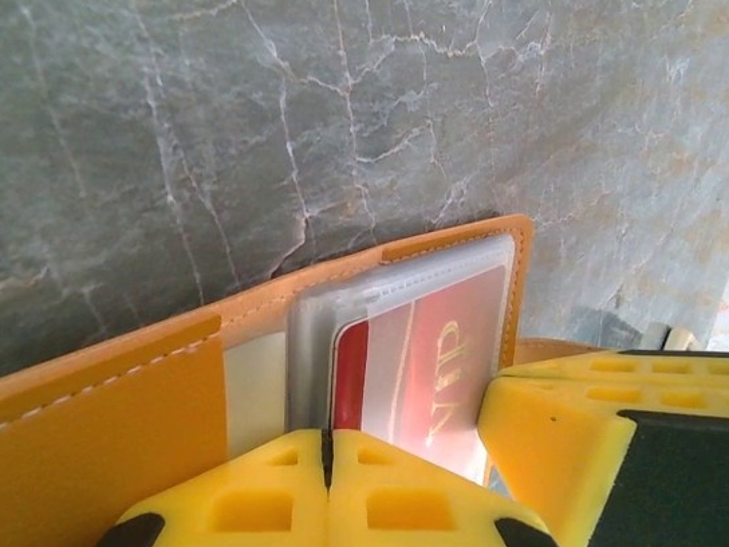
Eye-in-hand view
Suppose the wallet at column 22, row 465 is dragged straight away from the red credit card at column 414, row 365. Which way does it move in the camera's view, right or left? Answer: left
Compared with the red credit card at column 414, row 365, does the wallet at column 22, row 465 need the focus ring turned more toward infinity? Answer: no
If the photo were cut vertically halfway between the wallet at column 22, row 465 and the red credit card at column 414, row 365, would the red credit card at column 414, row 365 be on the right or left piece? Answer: right
